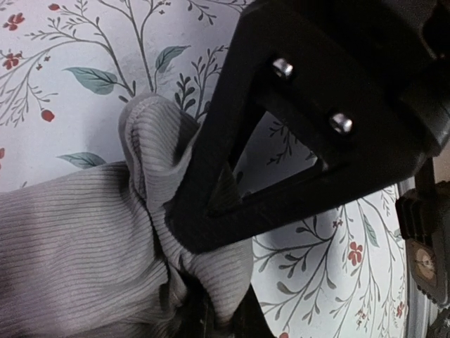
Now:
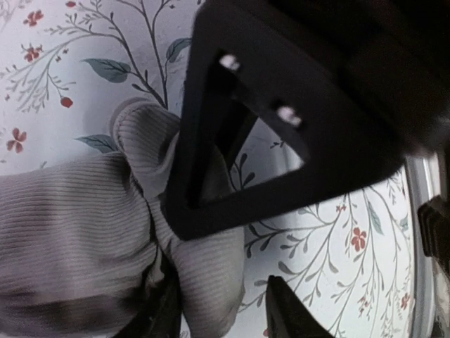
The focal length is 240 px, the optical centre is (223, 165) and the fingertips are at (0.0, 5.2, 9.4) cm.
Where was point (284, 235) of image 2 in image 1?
[283, 255]
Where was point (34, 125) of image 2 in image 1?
[13, 141]
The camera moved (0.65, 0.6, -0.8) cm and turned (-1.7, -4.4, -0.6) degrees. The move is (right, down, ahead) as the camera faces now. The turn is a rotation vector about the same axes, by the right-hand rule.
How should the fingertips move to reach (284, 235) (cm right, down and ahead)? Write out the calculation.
Same point in image 1: (283, 255)
Lens distortion: small
Corrected for the turn = (283, 255) rotated by (1.7, 4.4, 0.6) degrees = (301, 250)
Disparity in x = 301 − 284 = 17 px
Pixels from centre = 301 − 223 = 78 px
Depth = (focal length × move right − pixels from centre × move ahead) / disparity = (240 × 0.65 − 78 × (-0.8)) / 17 = (156 − (-62.4)) / 17 = 218.4 / 17 = 12.8 cm
Right of the camera ≈ 3.5 cm
Down from the camera ≈ 3.9 cm
From the fingertips = (right, down, depth) − fingertips = (3.5, 3.9, 12.8) − (0.0, 5.2, 9.4) = (3.5, -1.3, 3.4) cm
Would the fingertips close on that exact spot? no
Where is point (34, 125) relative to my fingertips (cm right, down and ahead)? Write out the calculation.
Same point in image 1: (13, 141)
Lens distortion: too large to triangulate
Depth by eye ≈ 10.1 cm
Right of the camera ≈ -10.2 cm
Down from the camera ≈ -2.2 cm
From the fingertips = (right, down, depth) − fingertips = (-10.2, -2.2, 10.1) − (0.0, 5.2, 9.4) = (-10.2, -7.4, 0.7) cm
Would the fingertips close on that exact spot? no
